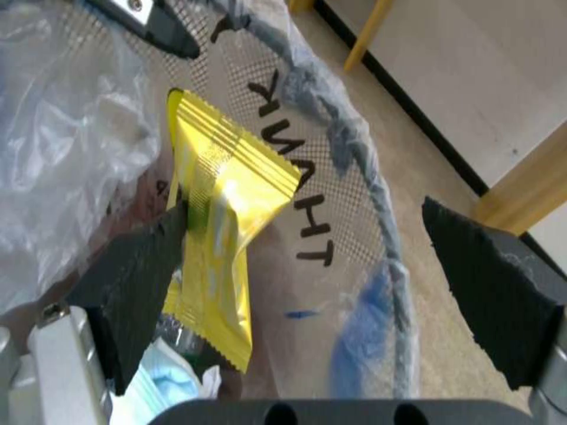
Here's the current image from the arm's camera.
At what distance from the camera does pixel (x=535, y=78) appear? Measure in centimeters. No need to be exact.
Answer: Maybe 114 cm.
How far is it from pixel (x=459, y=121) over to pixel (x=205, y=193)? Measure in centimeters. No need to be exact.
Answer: Approximately 148 cm.
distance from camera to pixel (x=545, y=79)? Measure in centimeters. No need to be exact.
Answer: 112 cm from the camera.
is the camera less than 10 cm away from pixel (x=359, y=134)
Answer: no
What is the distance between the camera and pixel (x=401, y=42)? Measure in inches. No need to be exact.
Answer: Roughly 52 in from the viewpoint.
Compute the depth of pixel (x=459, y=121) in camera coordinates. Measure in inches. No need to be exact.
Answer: Around 51 in.
